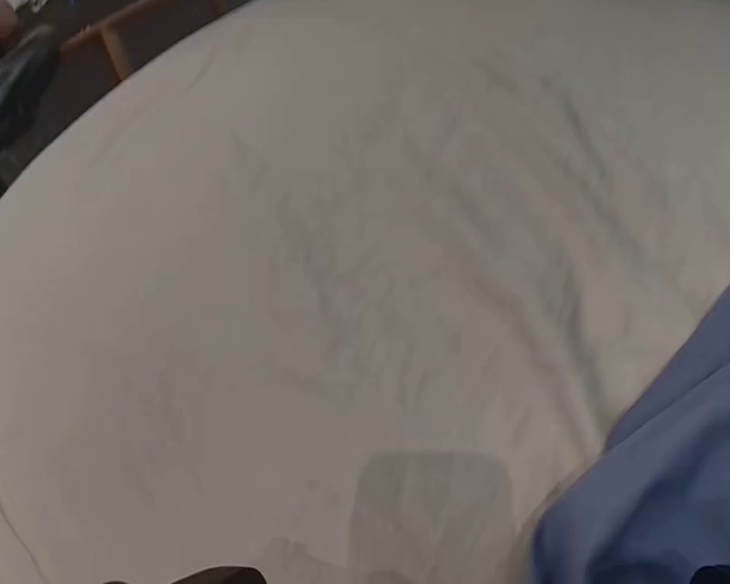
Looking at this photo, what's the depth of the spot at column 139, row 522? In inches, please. 6.0 in.
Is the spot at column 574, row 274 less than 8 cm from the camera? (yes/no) No.
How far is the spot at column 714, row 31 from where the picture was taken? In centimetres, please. 42.0 cm.
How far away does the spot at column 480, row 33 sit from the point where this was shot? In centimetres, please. 42.1 cm.
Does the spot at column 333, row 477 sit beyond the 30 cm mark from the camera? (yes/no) No.
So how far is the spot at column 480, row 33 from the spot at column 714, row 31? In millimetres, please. 360 mm.
